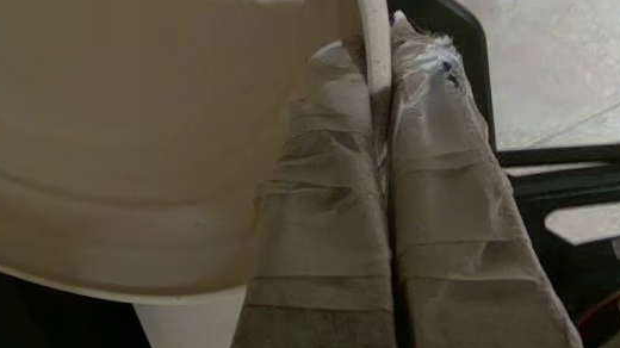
Let me know the depth of the point at (559, 188). Use cm. Digits only. Answer: 29.7
The point at (612, 4): less than 140 centimeters from camera? Write 1 for yes and 0 for no. Answer: 1
At what distance from the camera does the point at (434, 103) appear? Use cm. Digits only. Answer: 11.5
Which would the camera see as farther away: the point at (374, 107) or the point at (574, 87)? Answer: point at (574, 87)
Which lies at a shorter distance from the camera: the point at (175, 128) or the point at (543, 103)? Answer: point at (175, 128)
